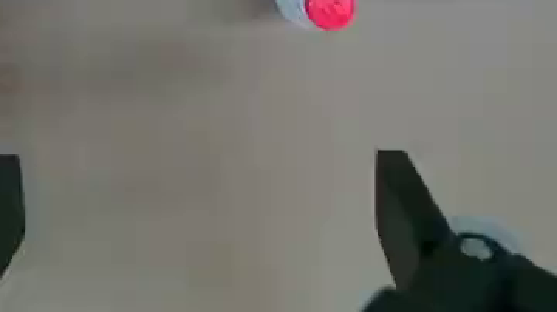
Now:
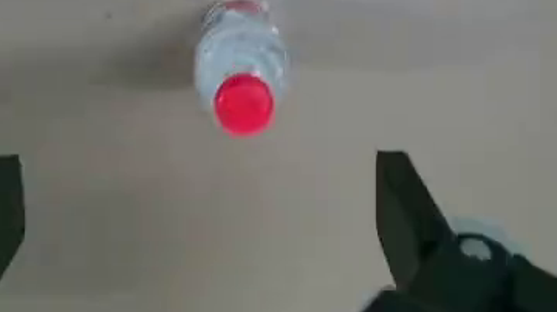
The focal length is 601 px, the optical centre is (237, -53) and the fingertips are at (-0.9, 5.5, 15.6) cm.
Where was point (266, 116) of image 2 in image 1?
[350, 16]
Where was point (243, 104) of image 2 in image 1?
[332, 4]
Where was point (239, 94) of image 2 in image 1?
out of view
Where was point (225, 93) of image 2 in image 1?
out of view
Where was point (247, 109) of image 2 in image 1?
[335, 8]
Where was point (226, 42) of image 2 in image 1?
out of view
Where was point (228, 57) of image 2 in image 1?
out of view
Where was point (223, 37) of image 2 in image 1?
out of view
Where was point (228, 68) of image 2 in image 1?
out of view
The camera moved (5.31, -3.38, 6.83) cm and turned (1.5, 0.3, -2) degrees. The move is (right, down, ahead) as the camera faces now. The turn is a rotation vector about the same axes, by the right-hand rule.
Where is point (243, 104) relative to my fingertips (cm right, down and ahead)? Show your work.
Same point in image 1: (332, 4)
Lens distortion: small
Without the rotation = (332, 4) rotated by (-1.5, -0.3, 2) degrees = (327, 23)
Parallax in x = 327 - 243 = 84 px
Pixels from centre = 327 - 237 = 90 px
Depth = (focal length * move right - pixels from centre * move ahead) / parallax = (601 * 5.31 - 90 * 6.83) / 84 = (3191.31 - 614.7) / 84 = 2576.61 / 84 = 30.7 cm
Right of the camera = (x - centre x) * depth / focal length = (243 - 237) * 30.7 / 601 = 0.3 cm
Down from the camera = (y - centre y) * depth / focal length = (104 - (-53)) * 30.7 / 601 = 8.0 cm
Offset = (right, down, depth) - fingertips = (0.3, 8.0, 30.7) - (-0.9, 5.5, 15.6) = (1.2, 2.5, 15.1) cm
Between the fingers? no
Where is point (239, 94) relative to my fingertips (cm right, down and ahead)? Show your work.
Same point in image 1: out of view, so can't triangulate
Depth: about 31.3 cm
Right of the camera = (x - centre x) * depth / focal length = (239 - 237) * 31.3 / 601 = 0.1 cm
Down from the camera = (y - centre y) * depth / focal length = (94 - (-53)) * 31.3 / 601 = 7.7 cm
Offset = (right, down, depth) - fingertips = (0.1, 7.7, 31.3) - (-0.9, 5.5, 15.6) = (1.0, 2.2, 15.7) cm
Between the fingers? no
